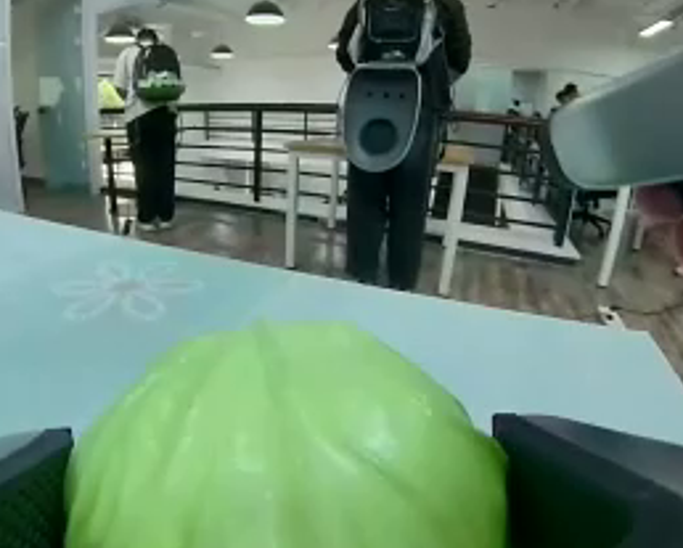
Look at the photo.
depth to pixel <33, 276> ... 0.38 meters
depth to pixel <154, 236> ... 2.55 meters
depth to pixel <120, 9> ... 2.95 meters
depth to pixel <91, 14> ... 2.86 meters
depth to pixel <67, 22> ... 2.83 meters
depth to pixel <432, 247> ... 2.76 meters
